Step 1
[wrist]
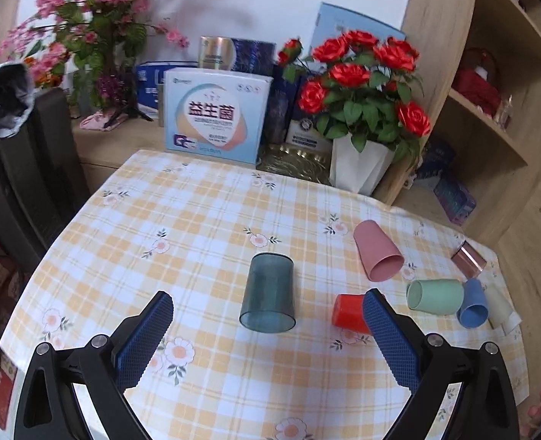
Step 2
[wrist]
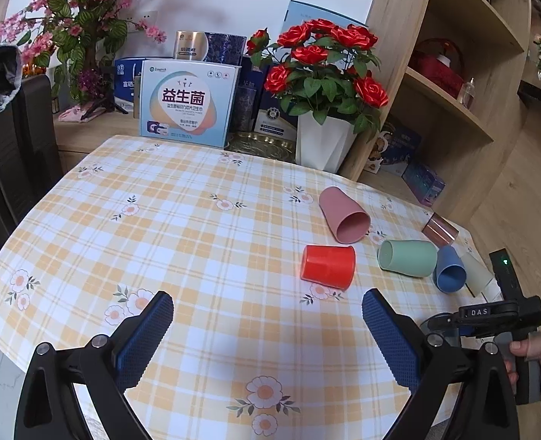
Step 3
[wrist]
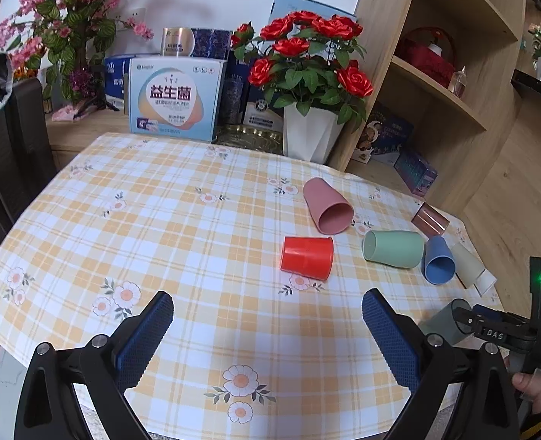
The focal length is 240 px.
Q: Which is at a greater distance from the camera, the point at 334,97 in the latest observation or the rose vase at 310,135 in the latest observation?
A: The rose vase at 310,135 in the latest observation.
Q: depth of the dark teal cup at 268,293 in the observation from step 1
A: 26.7 cm.
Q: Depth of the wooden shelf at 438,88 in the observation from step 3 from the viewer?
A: 40.6 cm.
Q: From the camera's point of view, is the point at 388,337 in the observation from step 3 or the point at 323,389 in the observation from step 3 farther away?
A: The point at 323,389 in the observation from step 3.
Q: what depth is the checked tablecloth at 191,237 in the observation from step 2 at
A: 33.4 cm.
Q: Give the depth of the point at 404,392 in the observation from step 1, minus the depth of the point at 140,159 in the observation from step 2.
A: -21.9 cm.
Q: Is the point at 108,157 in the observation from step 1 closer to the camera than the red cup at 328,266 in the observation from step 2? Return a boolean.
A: False
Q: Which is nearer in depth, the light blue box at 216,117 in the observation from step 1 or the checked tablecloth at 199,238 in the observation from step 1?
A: The checked tablecloth.
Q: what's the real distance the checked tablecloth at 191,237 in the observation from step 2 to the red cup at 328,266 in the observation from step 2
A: 19.9 cm.
